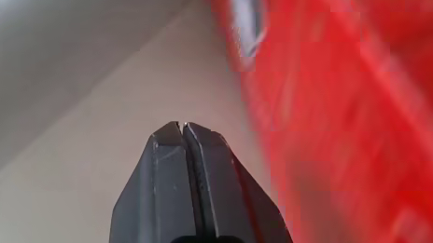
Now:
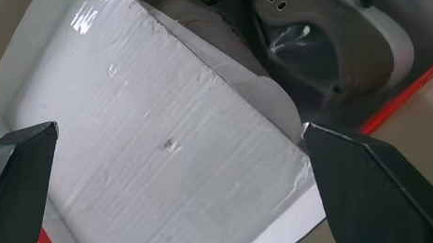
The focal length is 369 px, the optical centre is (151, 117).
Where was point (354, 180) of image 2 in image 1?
on the gripper
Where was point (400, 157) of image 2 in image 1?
on the gripper
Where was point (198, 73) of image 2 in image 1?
out of view
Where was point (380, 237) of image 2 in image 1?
on the gripper
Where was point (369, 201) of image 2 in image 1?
on the gripper
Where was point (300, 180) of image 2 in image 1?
out of view
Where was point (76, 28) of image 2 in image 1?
out of view
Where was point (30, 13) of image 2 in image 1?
out of view
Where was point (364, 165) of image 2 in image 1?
on the gripper
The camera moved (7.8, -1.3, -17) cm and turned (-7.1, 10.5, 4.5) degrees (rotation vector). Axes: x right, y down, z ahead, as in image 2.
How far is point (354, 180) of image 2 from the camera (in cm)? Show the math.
In image 1: it moves with the camera, so can't triangulate
Depth: about 8.0 cm
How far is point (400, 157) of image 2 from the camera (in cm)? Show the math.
In image 1: it moves with the camera, so can't triangulate
Depth: about 7.4 cm
